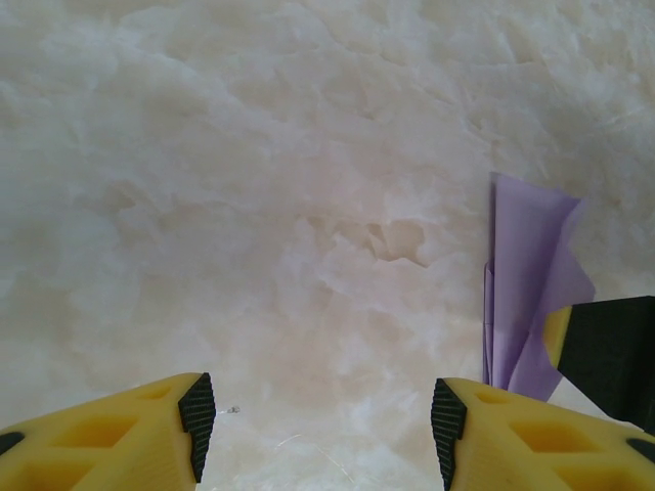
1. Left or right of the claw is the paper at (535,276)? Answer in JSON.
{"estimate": "right"}
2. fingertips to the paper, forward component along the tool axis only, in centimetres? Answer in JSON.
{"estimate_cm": 17.4}
